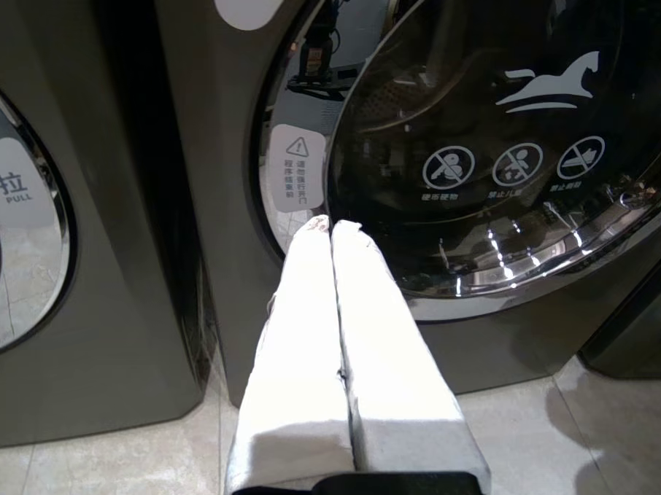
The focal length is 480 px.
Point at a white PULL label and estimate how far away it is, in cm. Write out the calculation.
Location: (297, 144)
Opposite edges: (266, 167), (322, 169)
Span in the image = √((322 - 266)² + (169 - 167)²) = 56 px
Actual span ≈ 5.4 cm
Distance from the camera = focal length × actual span / span in the image = 480 × 5.4 / 56 = 46.3 cm
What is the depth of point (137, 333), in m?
0.656
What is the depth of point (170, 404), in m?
0.830
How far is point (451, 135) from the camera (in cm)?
46.7
